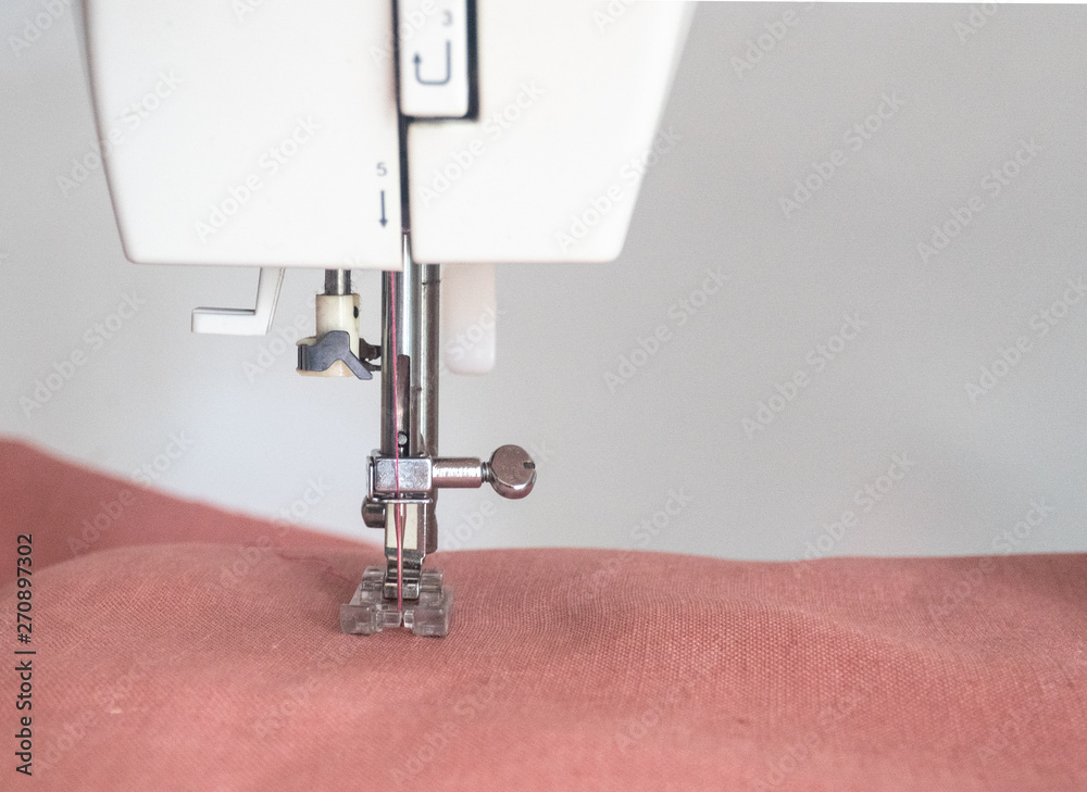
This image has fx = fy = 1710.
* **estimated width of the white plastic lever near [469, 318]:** 0.4 inches
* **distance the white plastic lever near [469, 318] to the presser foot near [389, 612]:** 2.2 inches
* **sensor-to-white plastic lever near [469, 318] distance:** 12.0 inches
